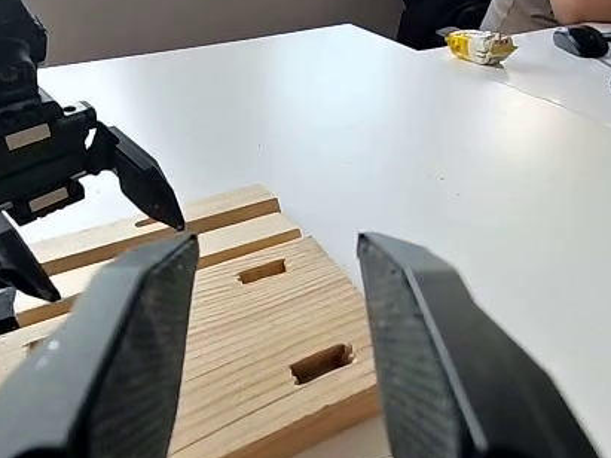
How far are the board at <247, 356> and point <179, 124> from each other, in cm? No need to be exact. Approx. 40 centimetres
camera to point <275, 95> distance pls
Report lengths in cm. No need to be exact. Approx. 64 centimetres
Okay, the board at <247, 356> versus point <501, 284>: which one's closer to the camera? The board at <247, 356>
